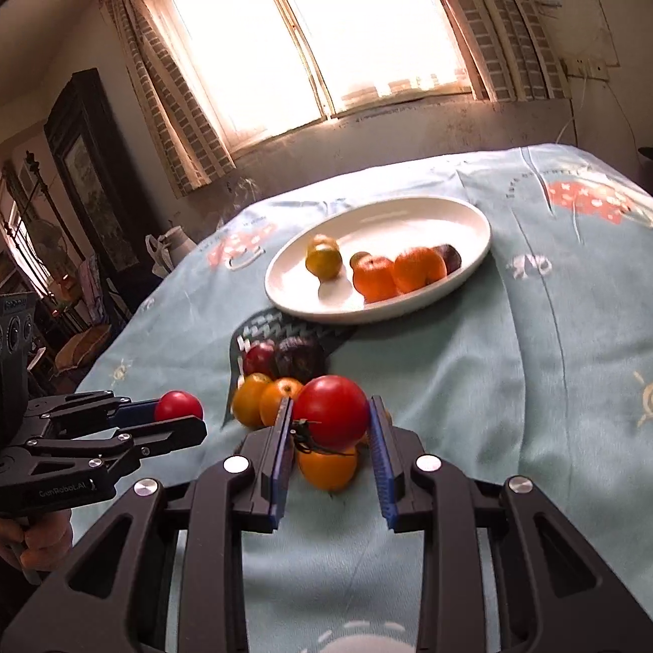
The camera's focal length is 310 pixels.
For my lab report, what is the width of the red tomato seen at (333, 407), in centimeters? It measures about 2.9 cm.
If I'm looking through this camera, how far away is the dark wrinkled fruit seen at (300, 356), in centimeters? Its depth is about 23.3 cm.
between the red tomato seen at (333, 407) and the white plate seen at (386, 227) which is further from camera The white plate is further away.
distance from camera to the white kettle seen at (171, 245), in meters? It's roughly 1.021 m from the lens.
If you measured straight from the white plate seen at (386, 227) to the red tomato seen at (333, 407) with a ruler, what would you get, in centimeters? Estimated: 33.4 cm.
